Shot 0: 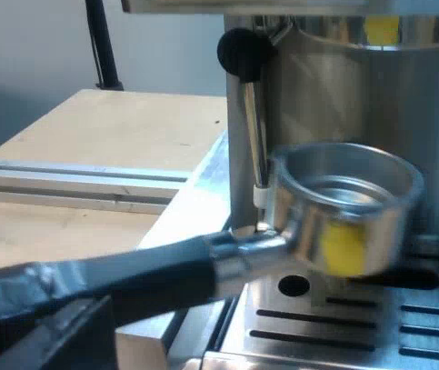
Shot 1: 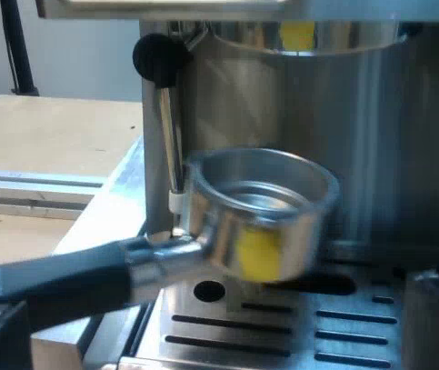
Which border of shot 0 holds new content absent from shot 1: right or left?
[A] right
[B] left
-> [B] left
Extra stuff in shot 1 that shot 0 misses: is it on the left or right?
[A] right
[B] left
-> [A] right
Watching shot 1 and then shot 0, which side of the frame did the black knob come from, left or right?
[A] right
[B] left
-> [B] left
